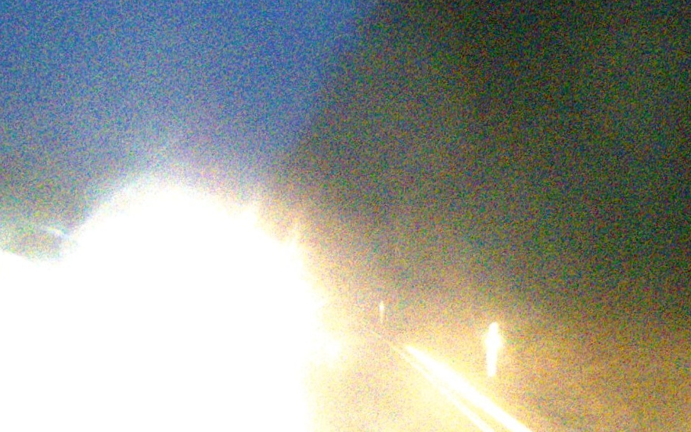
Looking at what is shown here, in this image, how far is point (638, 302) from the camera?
2593 centimetres

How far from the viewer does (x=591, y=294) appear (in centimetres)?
3081

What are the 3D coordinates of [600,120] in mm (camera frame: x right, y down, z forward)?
(6259, -2232, 31033)

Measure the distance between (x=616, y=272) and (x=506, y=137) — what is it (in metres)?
9.44

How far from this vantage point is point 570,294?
31.7m

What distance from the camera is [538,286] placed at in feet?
115

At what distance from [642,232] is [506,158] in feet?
33.9

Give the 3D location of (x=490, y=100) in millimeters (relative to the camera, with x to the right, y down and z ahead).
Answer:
(4851, -3689, 42551)

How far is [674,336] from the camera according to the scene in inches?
770

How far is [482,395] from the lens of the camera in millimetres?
18526

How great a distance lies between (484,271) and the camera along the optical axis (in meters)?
46.2

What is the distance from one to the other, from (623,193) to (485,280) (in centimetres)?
1668

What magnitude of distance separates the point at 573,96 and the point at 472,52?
185 inches

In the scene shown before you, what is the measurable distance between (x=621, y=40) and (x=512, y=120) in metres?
13.8

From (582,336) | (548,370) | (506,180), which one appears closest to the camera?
(548,370)

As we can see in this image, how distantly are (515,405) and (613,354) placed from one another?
525 cm

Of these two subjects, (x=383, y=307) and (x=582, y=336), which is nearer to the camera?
(x=582, y=336)

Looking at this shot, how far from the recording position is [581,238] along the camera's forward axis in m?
32.1

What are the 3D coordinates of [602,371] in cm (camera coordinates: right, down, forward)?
(421, 242, 2050)

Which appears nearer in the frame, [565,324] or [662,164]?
[662,164]

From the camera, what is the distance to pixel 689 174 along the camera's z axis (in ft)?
77.1

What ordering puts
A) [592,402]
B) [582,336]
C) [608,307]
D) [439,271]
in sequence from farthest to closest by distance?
[439,271] → [608,307] → [582,336] → [592,402]
